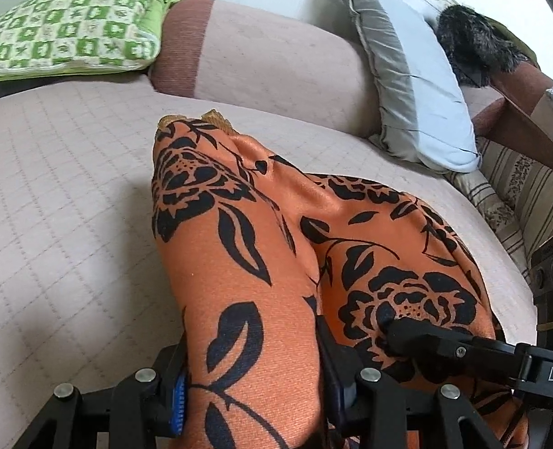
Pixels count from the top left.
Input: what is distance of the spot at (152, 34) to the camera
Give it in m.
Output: about 0.42 metres
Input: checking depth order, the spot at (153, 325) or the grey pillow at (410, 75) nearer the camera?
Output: the spot at (153, 325)
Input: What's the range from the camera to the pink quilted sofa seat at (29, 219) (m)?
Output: about 0.19 metres
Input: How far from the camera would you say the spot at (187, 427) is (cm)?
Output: about 6 centimetres
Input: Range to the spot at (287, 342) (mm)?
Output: about 82 millimetres
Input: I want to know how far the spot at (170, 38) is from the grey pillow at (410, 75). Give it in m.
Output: about 0.51 metres
